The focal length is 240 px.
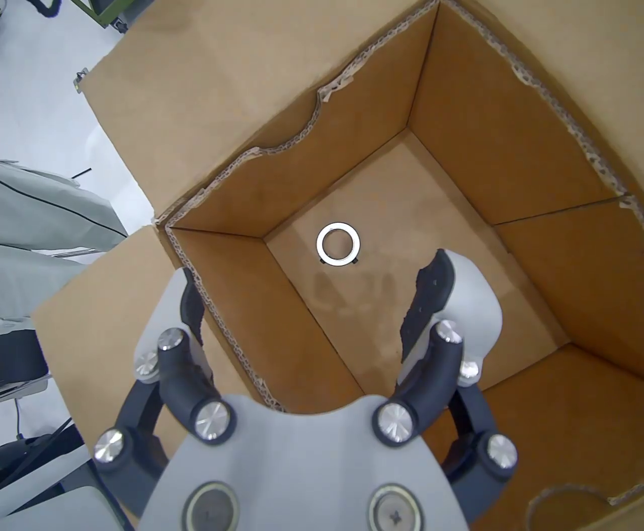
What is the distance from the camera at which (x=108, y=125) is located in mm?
156

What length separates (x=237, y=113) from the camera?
5.62 inches

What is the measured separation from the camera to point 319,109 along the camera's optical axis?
14.9cm

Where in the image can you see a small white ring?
(319, 245)

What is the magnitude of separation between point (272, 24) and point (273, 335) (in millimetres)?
211

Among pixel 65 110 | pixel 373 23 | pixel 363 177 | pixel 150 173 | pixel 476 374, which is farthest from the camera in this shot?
pixel 65 110

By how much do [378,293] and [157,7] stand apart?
0.306 m

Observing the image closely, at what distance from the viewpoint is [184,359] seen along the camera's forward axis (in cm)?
7.3

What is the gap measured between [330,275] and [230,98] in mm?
204

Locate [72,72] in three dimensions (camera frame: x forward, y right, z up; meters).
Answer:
(1.260, -1.433, 1.098)

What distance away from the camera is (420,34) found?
13.6 cm

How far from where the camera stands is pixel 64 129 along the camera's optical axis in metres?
1.253

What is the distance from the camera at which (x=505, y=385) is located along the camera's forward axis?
237 millimetres

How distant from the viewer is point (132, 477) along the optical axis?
0.178ft

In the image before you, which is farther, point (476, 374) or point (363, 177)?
point (363, 177)

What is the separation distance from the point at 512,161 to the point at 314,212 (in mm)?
198

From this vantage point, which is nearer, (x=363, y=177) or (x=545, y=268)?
(x=545, y=268)

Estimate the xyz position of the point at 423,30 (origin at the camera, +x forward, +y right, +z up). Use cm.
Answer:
(13.5, 6.8, 13.9)
